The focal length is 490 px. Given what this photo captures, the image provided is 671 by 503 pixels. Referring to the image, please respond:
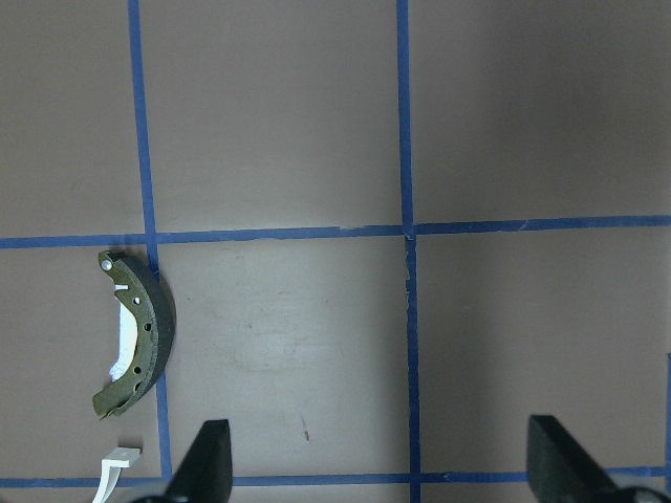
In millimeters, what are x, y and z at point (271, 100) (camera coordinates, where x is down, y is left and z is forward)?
(-137, 65, 437)

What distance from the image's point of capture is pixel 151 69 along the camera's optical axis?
0.436m

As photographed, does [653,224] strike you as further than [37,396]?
No

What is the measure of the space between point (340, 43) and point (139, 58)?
0.179 metres

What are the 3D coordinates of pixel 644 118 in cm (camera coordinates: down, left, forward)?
(-11.8, -26.4, 42.9)

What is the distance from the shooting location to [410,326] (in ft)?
1.514

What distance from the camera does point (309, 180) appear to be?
0.446 meters

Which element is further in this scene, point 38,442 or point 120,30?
point 38,442

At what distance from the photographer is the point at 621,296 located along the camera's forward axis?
0.450 m

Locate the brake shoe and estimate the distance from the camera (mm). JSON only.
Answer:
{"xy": [133, 336], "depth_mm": 452}

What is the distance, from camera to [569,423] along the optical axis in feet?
1.532

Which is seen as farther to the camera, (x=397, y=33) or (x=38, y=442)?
(x=38, y=442)

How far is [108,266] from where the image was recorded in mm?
437

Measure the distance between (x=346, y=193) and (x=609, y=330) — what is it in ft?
0.905

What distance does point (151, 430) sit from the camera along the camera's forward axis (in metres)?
0.482

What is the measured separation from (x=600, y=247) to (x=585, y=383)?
12.9 centimetres

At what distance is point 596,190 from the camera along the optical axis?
438mm

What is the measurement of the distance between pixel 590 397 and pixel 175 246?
41.7 cm
